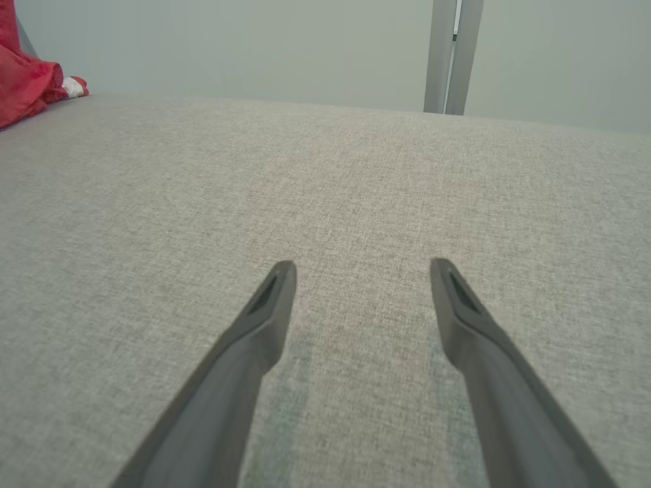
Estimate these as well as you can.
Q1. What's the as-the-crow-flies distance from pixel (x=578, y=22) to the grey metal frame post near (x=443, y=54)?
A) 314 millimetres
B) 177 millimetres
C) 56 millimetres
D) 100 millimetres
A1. B

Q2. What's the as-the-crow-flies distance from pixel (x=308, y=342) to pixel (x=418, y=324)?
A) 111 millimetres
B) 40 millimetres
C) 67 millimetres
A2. B

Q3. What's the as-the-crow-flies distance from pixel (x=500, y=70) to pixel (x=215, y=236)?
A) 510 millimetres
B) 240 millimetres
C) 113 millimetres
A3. A

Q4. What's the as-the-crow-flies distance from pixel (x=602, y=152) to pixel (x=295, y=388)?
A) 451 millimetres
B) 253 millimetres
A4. B

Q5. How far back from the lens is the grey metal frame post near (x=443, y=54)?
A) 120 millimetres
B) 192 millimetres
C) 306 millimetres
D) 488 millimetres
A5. D

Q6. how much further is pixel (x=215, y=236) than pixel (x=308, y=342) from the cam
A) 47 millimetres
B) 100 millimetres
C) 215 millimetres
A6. A

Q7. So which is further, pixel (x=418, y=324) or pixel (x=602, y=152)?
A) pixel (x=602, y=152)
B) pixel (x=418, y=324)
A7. A

